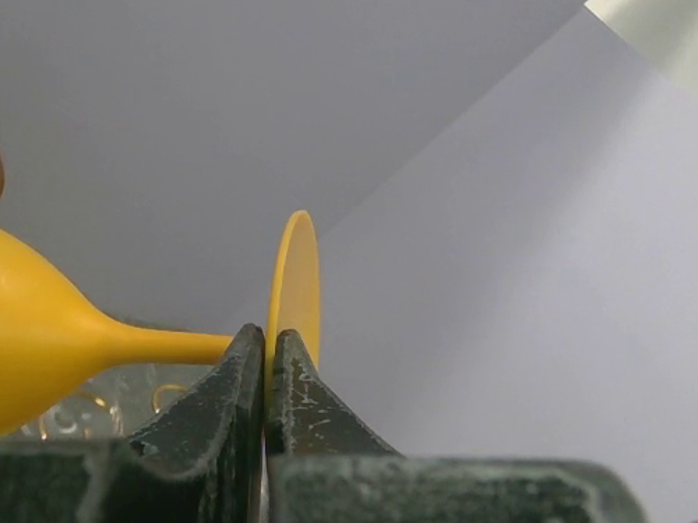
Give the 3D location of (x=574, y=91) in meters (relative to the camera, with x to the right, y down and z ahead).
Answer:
(0.340, -0.258, 0.946)

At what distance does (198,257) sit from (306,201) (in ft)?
0.66

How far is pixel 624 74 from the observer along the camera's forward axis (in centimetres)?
91.7

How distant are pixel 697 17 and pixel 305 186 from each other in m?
0.63

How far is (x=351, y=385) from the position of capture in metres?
1.01

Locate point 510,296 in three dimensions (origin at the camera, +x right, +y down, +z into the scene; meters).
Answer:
(0.238, 0.052, 0.918)

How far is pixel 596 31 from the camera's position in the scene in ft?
3.12

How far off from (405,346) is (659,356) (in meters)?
0.35

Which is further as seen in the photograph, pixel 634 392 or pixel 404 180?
pixel 404 180

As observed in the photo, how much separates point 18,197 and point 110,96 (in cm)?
18.1

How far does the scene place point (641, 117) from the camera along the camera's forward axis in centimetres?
89.2

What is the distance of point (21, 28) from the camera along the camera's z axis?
0.58 metres

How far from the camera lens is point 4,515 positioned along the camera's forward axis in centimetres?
3.0

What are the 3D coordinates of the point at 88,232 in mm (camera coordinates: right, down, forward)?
(-369, -41, 824)

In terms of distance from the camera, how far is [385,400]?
972mm

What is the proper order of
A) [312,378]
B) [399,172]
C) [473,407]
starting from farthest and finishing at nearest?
[399,172] → [473,407] → [312,378]

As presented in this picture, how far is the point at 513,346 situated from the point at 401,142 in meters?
0.37

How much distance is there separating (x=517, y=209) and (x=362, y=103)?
287mm

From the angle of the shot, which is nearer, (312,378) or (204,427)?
(204,427)

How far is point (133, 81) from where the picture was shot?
683 millimetres

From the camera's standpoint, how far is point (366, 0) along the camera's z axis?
0.76 meters

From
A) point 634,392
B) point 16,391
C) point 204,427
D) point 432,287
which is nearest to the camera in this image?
point 204,427

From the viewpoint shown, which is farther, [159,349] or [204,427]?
[159,349]
